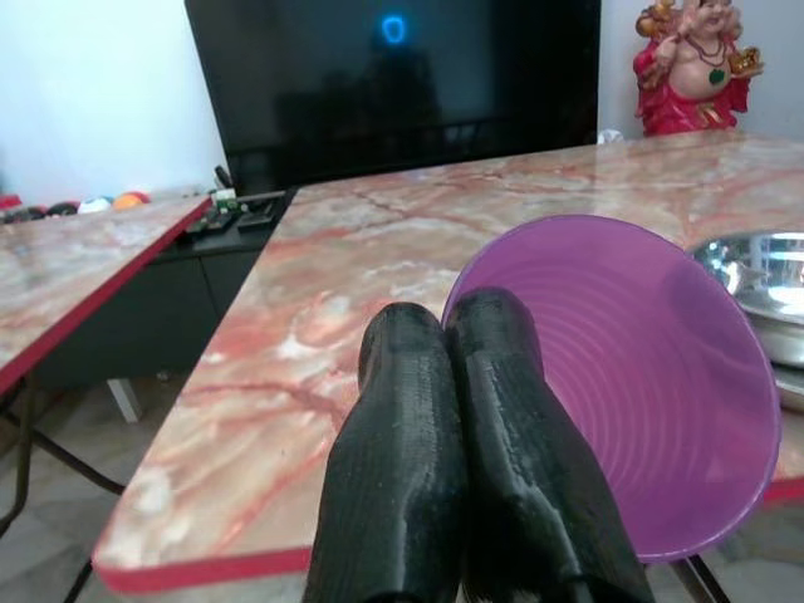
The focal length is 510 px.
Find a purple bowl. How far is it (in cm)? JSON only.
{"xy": [641, 378], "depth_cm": 14.4}
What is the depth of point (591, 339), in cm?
15.0
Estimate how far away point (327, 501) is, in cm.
6.3
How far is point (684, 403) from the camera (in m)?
0.13
